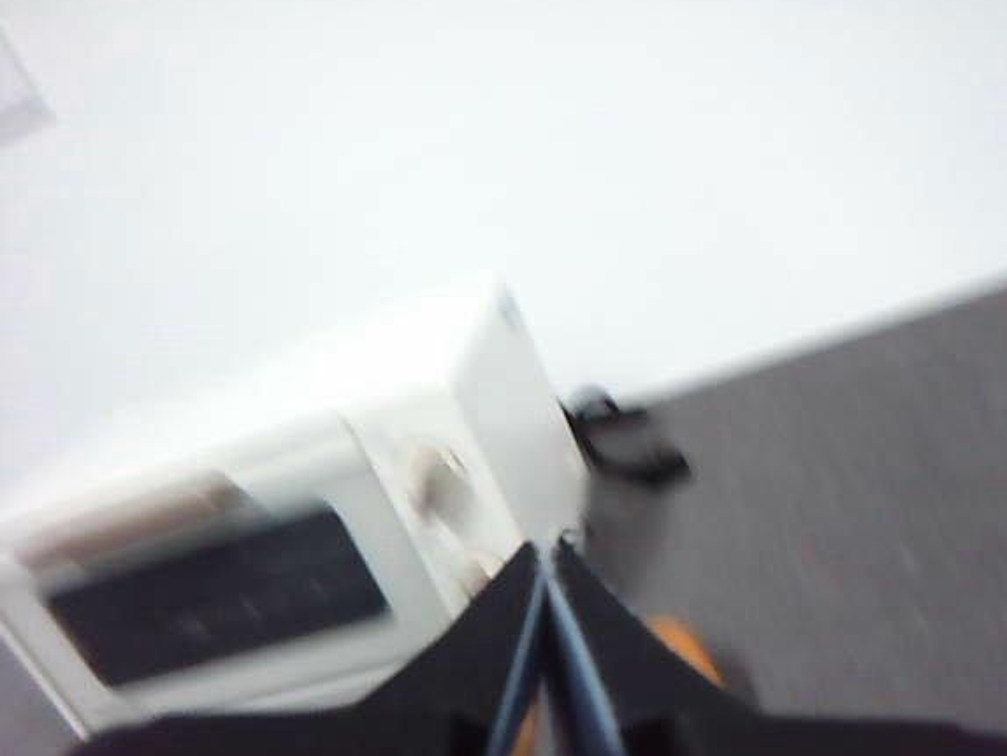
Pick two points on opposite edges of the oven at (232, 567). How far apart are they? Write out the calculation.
True size ≈ 40.8 cm
Opposite edges: (16, 653), (568, 434)
Size in the image = √((568 - 16)² + (653 - 434)²) = 594 px
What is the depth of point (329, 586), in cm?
48.8
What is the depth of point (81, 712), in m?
0.56
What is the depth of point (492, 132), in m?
0.72
